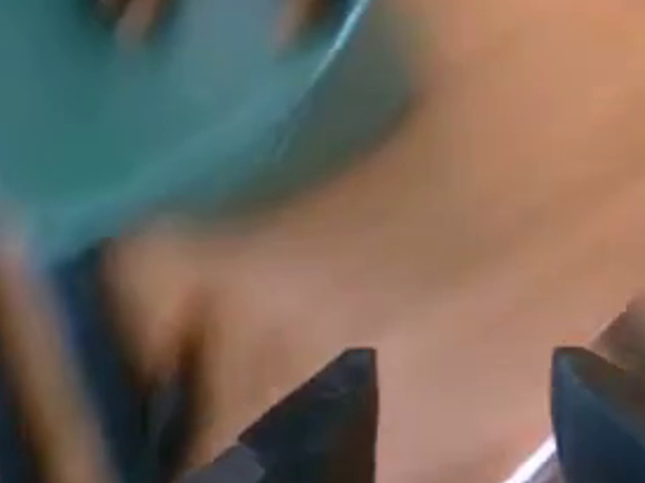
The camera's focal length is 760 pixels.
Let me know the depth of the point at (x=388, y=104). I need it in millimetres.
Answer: 262 millimetres
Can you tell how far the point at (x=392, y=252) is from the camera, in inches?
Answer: 10.5 inches
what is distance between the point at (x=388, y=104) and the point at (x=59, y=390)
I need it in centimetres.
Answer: 16.9 centimetres
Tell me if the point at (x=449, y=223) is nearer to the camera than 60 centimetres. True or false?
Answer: true
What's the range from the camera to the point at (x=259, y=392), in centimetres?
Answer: 28.0 centimetres
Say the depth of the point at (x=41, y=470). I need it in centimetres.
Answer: 30.4 centimetres
